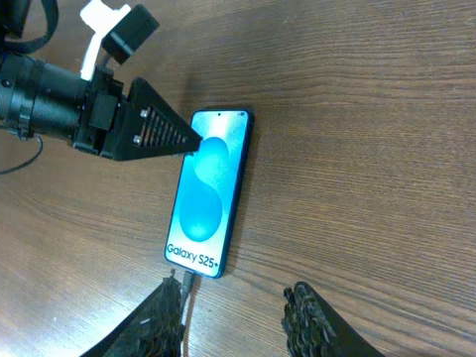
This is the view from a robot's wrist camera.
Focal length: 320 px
(1) Find: distance between gripper tips and the phone located at x=208, y=187. Answer in inches.
Solution: about 8.6 in
